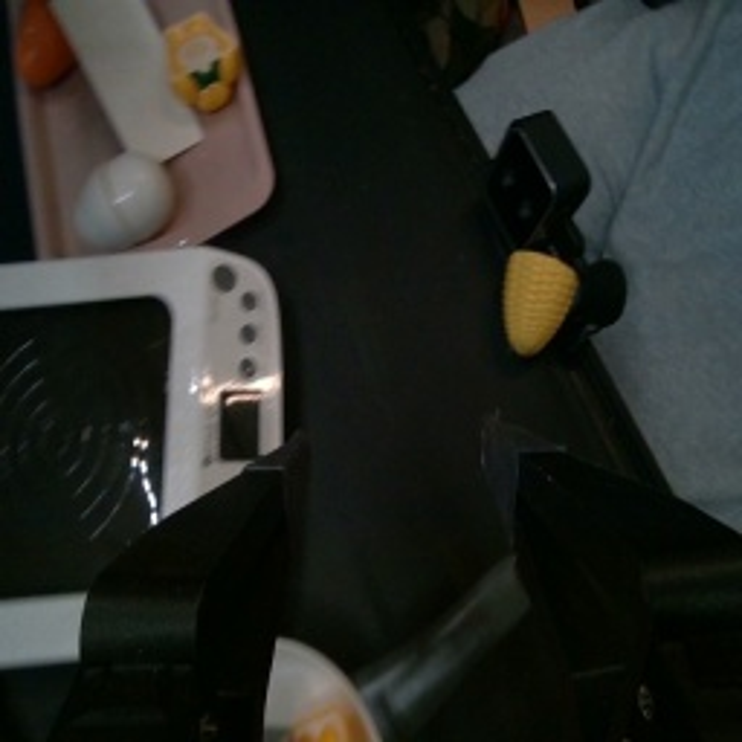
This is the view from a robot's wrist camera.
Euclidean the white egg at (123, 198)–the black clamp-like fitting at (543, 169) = 241 millimetres
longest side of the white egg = 60 millimetres
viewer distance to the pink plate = 298 millimetres
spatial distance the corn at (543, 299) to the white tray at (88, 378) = 245 millimetres
